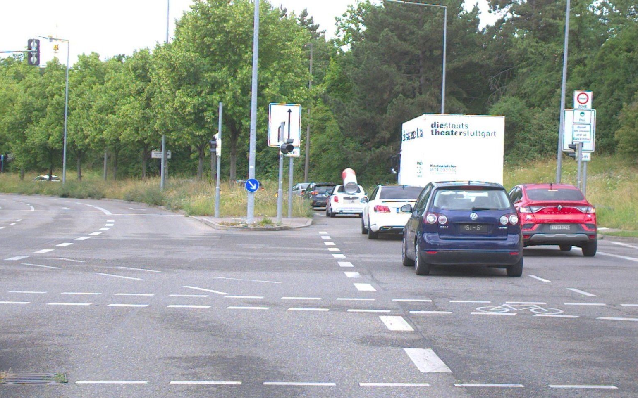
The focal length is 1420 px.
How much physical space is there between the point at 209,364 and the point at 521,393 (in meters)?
2.58

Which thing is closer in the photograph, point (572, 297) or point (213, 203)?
point (572, 297)

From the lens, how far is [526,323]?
15.1m

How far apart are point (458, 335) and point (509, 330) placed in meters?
0.72

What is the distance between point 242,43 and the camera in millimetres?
62488

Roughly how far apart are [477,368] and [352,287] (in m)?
9.01

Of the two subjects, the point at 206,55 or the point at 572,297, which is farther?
the point at 206,55

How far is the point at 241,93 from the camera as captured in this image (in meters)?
60.8

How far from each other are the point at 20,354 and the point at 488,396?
13.6ft

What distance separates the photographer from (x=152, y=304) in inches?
653

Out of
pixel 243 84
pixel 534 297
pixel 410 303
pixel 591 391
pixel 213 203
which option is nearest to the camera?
pixel 591 391

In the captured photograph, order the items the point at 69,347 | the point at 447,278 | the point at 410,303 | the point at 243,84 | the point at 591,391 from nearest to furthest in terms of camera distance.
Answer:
the point at 591,391
the point at 69,347
the point at 410,303
the point at 447,278
the point at 243,84

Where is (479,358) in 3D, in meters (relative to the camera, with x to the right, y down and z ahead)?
(1.35, 1.33, 11.95)

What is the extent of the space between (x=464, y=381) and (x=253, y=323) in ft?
14.5

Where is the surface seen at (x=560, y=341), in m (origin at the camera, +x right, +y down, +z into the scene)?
(2.27, 1.34, 13.35)

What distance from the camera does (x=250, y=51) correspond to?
6304cm

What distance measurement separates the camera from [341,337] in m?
13.3

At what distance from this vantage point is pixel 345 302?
17486 mm

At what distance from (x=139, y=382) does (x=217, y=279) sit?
36.2 ft

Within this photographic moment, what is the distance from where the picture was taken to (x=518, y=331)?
14.2m

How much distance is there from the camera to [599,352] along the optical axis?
1252 centimetres

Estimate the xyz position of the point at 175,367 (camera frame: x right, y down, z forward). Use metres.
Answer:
(-1.12, 1.32, 11.10)

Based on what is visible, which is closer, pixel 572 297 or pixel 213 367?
pixel 213 367
